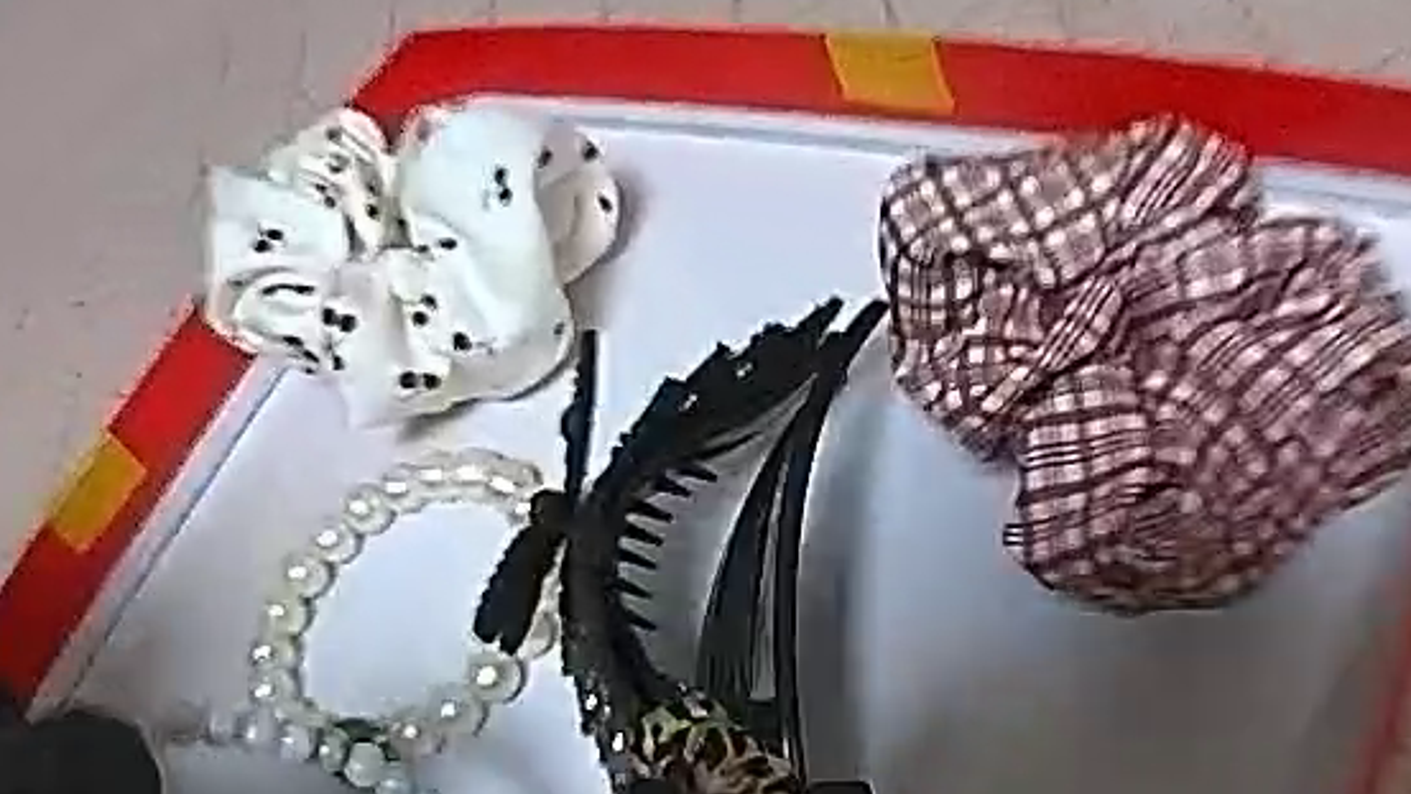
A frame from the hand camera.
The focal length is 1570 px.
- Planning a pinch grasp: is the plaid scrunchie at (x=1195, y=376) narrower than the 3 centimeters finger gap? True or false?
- false
